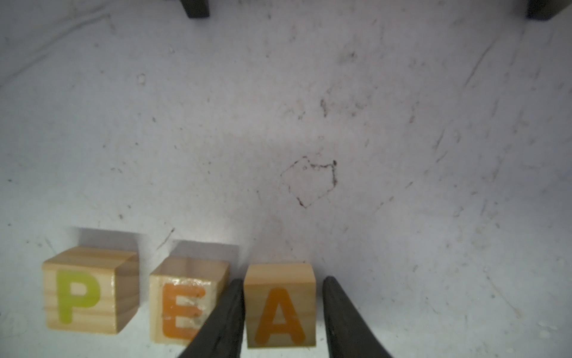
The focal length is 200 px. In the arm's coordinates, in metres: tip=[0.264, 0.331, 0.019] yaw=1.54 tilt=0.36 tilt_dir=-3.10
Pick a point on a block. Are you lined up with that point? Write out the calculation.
Block: at (280, 307)
Spot straight below the gripper: (283, 289)
Offset right in the picture ≈ -0.001 m
Offset up in the picture ≈ 0.000 m
Picture right, in the arm's axes = (cos(yaw), sin(yaw)) = (cos(1.54), sin(1.54)) = (0.031, 1.000)
Picture up, in the arm's axes = (-sin(yaw), cos(yaw)) = (-1.000, 0.031)
Move = offset right × picture right + offset up × picture up = -0.001 × (0.031, 1.000) + 0.000 × (-1.000, 0.031) = (0.000, -0.001) m
Target = tip + move = (0.264, 0.331) + (0.000, -0.001) = (0.264, 0.330) m
Distance to move = √(0.000² + (-0.001)²) = 0.001 m
Lined up (within 0.02 m)? 0.001 < 0.02, so yes
